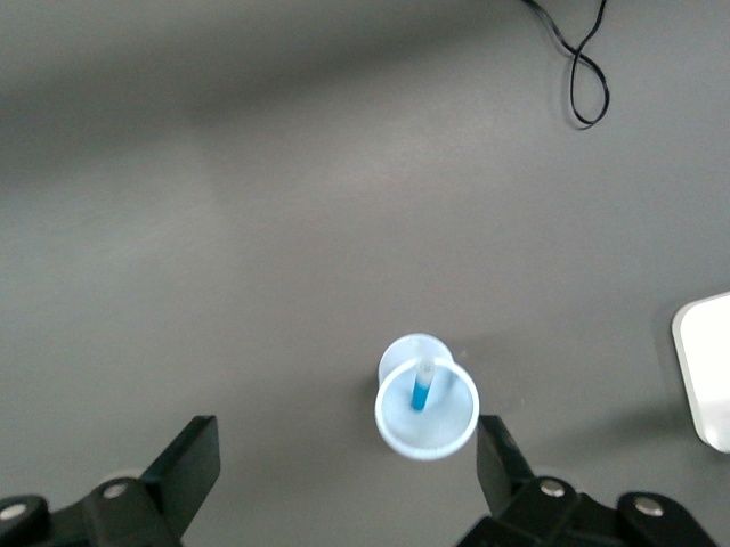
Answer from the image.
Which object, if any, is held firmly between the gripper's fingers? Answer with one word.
Nothing
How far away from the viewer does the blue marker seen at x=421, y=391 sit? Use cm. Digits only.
41.1
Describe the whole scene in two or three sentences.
A pale, bluish-white cup with a blue and white item inside it sits on a plain grey surface. Two black gripper fingers reach in from the bottom of the view, with the cup close to the right one. A looped black cable lies at the top right, and part of a white object with rounded corners shows at the right edge.
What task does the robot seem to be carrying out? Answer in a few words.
Picking up a cup
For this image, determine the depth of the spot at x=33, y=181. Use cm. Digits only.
44.6
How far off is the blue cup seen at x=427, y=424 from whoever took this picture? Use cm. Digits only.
44.2
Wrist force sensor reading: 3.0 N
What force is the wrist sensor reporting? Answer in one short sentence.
The wrist sensor is reporting 3.0 N.
